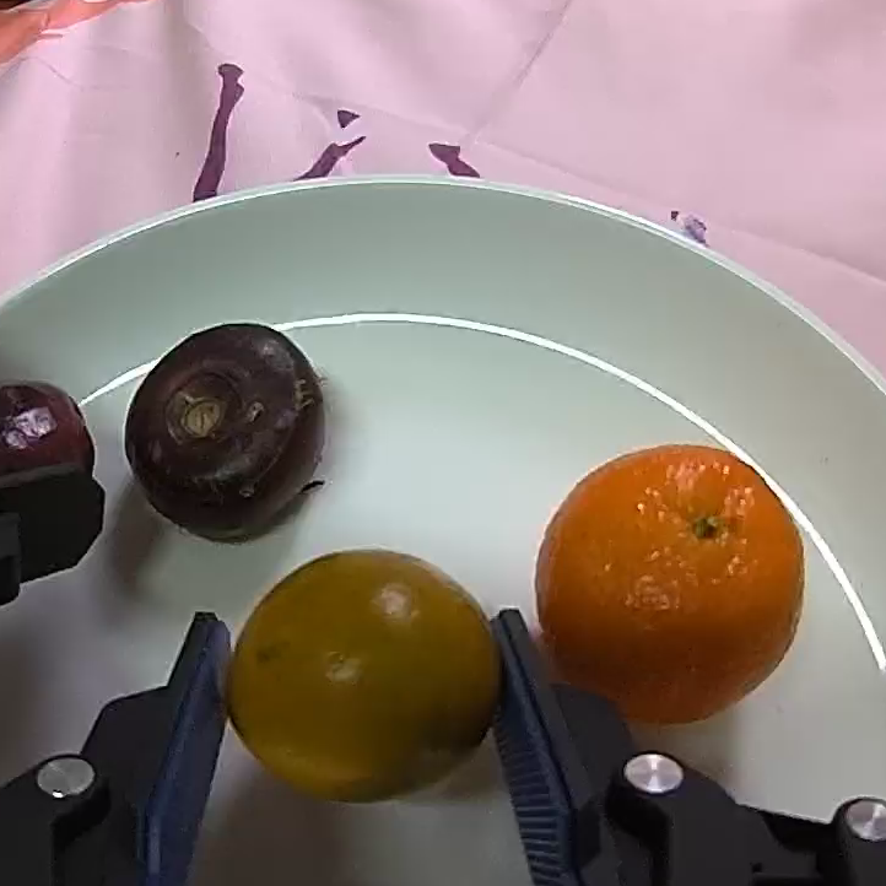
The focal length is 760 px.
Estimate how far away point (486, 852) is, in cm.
11.8
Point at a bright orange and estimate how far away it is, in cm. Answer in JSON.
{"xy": [666, 582], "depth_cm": 10.2}
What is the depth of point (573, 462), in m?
0.149
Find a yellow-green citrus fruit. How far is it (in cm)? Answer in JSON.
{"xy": [360, 674], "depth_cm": 9.6}
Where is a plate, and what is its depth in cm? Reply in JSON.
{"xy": [617, 257], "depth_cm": 14.8}
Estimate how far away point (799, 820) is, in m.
0.069
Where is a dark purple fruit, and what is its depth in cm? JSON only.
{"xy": [225, 447], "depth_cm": 14.0}
